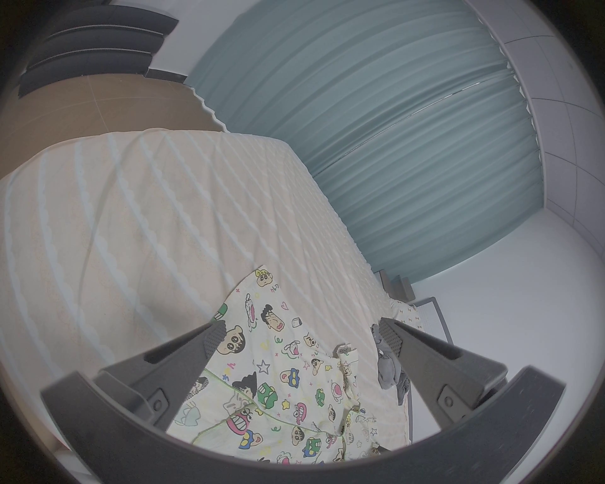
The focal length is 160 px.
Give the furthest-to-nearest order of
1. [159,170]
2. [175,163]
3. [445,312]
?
[445,312], [175,163], [159,170]

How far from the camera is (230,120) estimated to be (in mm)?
1196

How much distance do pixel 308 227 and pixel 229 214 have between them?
362 millimetres

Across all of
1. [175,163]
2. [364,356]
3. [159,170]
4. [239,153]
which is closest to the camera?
[159,170]

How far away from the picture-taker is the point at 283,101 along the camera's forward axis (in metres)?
1.054

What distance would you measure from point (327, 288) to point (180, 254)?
18.44 inches

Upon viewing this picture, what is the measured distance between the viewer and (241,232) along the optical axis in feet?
1.192

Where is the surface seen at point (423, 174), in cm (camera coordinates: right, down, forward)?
(102.5, -55.8, 111.5)

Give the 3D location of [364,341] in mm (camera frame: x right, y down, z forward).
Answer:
(272, 434, 611)

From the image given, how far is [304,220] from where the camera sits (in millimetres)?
667

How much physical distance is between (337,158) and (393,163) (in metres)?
0.462

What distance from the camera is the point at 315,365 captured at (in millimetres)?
342

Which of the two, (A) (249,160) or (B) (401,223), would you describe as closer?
(A) (249,160)

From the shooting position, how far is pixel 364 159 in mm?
1177

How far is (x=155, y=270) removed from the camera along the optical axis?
184 millimetres

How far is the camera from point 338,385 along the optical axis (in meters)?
0.365

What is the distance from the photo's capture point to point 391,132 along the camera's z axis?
3.318ft

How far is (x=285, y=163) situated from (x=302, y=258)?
0.552 metres

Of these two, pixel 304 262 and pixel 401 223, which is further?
pixel 401 223

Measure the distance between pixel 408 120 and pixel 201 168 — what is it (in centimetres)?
142.1

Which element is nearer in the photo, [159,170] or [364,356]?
[159,170]

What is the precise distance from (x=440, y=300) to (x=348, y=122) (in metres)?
1.878

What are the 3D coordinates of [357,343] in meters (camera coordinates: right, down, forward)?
(0.223, 0.404, 0.563)
